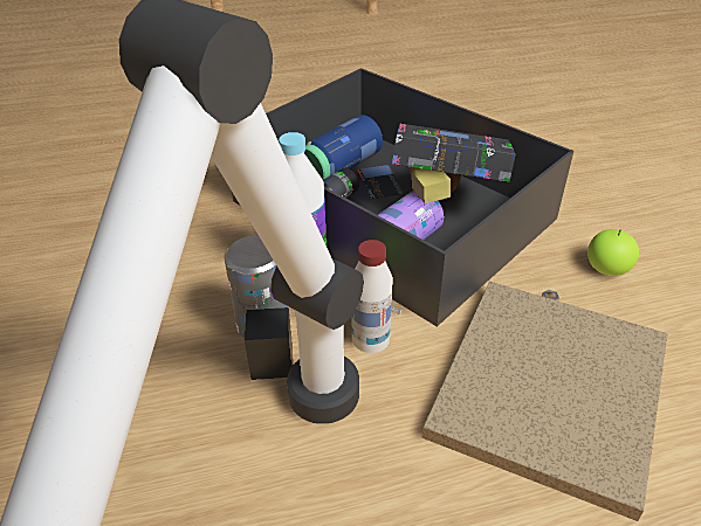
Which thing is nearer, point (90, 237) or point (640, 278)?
point (640, 278)

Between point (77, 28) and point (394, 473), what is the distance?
1.38 meters

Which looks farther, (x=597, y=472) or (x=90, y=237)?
(x=90, y=237)

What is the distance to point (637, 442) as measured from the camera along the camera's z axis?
655mm

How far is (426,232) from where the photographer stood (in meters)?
0.89

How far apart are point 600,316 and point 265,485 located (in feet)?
1.47

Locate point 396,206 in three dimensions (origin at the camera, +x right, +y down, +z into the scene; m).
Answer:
(0.063, -0.078, 0.886)

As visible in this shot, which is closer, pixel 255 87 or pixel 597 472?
pixel 255 87

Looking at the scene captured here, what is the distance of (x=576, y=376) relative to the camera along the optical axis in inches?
28.31

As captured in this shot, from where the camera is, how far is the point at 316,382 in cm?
67.8

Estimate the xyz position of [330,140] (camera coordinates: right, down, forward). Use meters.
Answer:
(-0.031, -0.191, 1.004)

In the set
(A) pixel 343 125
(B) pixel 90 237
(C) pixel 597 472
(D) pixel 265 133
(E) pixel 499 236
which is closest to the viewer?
(D) pixel 265 133

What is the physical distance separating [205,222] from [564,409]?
574 mm

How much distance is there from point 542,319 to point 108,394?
1.907 feet

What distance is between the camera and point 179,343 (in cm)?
79.2

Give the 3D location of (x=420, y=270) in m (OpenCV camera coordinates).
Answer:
(0.084, 0.009, 0.773)

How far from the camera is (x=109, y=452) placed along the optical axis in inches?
12.96

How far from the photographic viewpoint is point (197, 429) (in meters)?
0.70

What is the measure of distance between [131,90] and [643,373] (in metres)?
1.08

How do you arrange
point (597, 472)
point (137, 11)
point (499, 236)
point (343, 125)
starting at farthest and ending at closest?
point (343, 125)
point (499, 236)
point (597, 472)
point (137, 11)

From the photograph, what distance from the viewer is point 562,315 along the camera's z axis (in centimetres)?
79.1

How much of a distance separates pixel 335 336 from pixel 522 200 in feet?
1.12

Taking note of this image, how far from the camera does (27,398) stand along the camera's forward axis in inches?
28.83
